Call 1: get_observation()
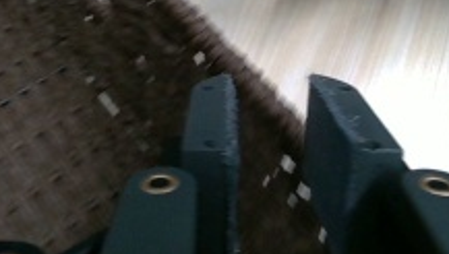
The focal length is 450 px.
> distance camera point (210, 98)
3.8 inches
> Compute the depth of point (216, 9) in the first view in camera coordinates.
12.0 inches
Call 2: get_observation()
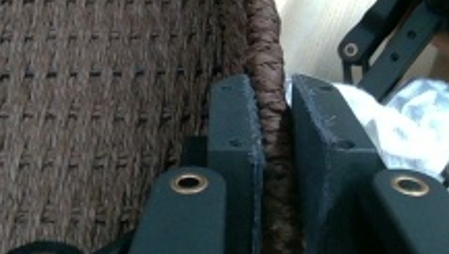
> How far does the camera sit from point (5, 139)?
8.5 inches
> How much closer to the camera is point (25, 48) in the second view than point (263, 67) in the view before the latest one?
2.0 inches
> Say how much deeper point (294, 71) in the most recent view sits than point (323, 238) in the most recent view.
6.8 inches
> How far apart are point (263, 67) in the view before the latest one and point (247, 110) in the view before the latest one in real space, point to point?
6.6 inches
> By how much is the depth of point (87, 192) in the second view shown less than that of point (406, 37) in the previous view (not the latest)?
4.1 inches
